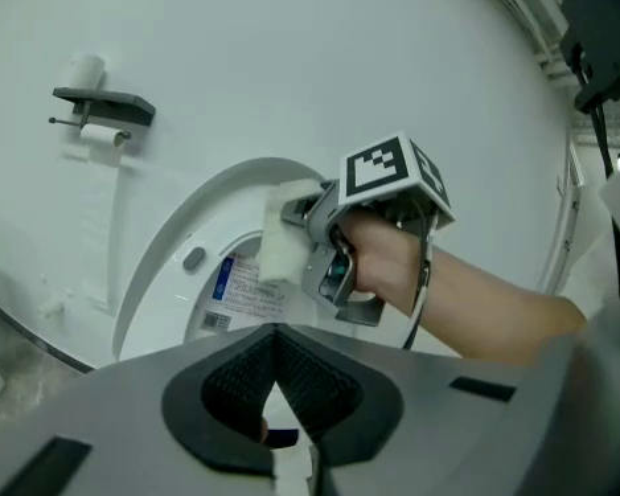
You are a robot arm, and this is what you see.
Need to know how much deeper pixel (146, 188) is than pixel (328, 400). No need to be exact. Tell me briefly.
Close to 292 mm.
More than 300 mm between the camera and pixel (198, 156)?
Yes.
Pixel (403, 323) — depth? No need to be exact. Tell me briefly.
About 726 mm.
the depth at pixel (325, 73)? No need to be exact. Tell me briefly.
Around 407 mm.
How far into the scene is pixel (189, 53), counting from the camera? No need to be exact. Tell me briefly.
It's about 298 mm away.
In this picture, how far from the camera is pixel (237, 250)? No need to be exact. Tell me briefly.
Estimated at 319 mm.
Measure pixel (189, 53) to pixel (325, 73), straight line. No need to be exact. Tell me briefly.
The distance is about 352 mm.
